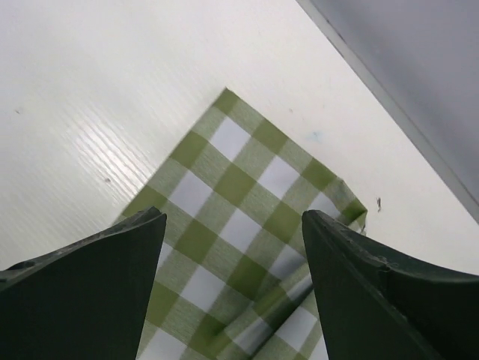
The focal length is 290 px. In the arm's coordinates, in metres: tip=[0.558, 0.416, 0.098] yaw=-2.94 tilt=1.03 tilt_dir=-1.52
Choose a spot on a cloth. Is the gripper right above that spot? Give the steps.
Cloth: pixel (233, 189)
Going straight down, the gripper lands at: (214, 219)
Error right in the picture ≈ 0.014 m
Error up in the picture ≈ 0.022 m
Picture right, in the arm's axes = (cos(yaw), sin(yaw)) = (cos(-2.94), sin(-2.94)) = (-0.980, -0.200)
Picture up, in the arm's axes = (-sin(yaw), cos(yaw)) = (0.200, -0.980)
Move = error right × picture right + error up × picture up = 0.014 × (-0.980, -0.200) + 0.022 × (0.200, -0.980) = (-0.009, -0.024) m
New position = tip + move = (0.558, 0.416) + (-0.009, -0.024) = (0.549, 0.392) m
Length of the move = √((-0.009)² + (-0.024)²) = 0.026 m
Lined up (within 0.02 m)? 0.026 ≥ 0.02, so no
